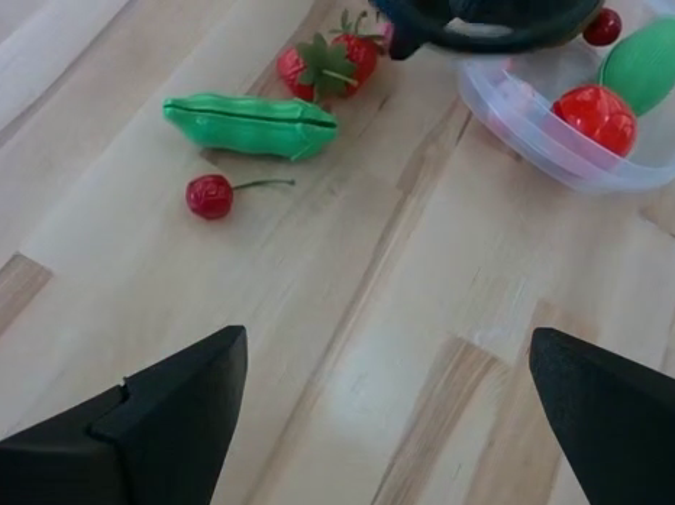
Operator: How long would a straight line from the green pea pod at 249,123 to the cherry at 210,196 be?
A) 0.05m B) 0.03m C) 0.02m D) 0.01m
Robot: A)
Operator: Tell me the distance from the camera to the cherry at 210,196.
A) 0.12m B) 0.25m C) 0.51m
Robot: B)
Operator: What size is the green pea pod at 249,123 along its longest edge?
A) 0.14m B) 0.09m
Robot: B)
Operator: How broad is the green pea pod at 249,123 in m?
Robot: 0.03m
